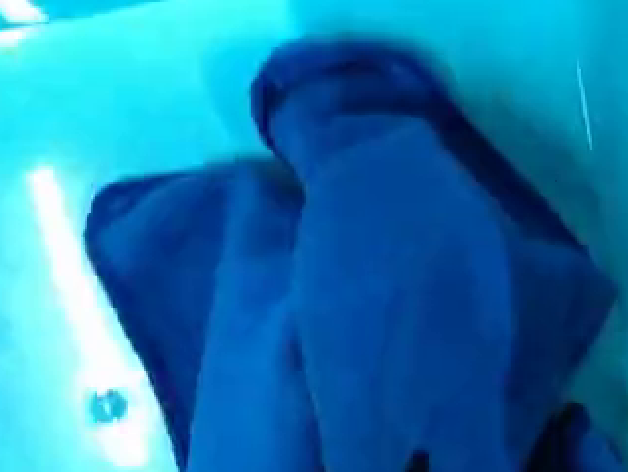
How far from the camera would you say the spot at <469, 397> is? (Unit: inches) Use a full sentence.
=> The spot at <469, 397> sits 5.7 inches from the camera.
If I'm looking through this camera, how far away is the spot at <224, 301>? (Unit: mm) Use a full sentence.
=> Relative to the camera, the spot at <224, 301> sits at a depth of 181 millimeters.
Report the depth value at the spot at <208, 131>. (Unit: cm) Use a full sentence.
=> The distance between the lens and the spot at <208, 131> is 22.0 centimeters.
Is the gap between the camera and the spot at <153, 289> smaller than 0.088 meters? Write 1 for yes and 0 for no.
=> 0
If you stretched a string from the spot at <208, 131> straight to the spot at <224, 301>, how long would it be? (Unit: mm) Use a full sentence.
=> Between the spot at <208, 131> and the spot at <224, 301>, the distance is 60 millimeters.
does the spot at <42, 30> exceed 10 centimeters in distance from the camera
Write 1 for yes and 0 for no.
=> 1
